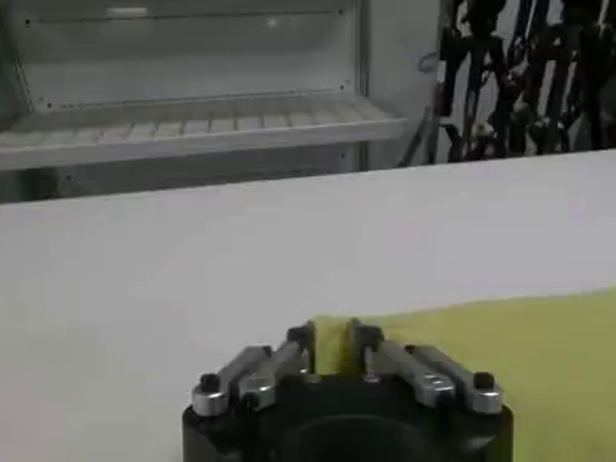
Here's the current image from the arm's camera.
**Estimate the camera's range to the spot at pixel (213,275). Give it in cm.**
About 29.2 cm

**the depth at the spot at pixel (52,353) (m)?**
About 0.229 m

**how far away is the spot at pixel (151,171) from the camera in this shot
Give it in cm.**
About 119.6 cm

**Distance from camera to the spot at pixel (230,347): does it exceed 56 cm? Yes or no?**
No

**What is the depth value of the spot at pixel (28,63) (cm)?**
About 104.7 cm

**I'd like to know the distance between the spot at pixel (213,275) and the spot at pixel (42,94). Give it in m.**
About 1.083 m

